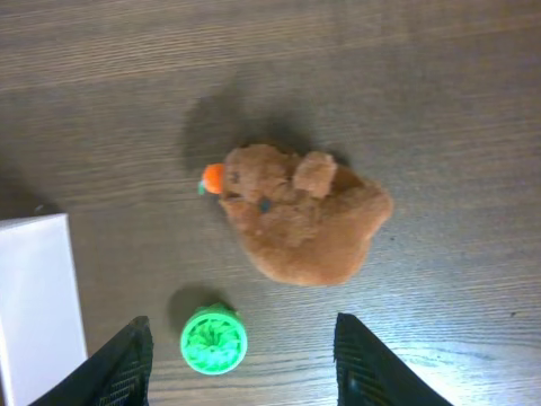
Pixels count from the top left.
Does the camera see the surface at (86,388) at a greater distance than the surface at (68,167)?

nope

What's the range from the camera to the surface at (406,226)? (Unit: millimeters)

317 millimetres

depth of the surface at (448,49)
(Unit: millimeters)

310 millimetres

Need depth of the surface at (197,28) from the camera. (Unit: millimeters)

287 millimetres

